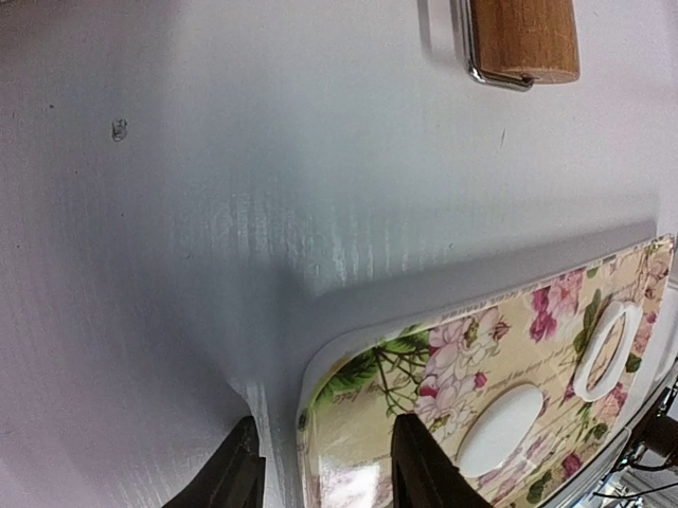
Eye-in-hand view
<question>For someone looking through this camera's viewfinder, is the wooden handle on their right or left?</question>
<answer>right</answer>
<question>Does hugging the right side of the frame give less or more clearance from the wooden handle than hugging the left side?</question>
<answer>less</answer>
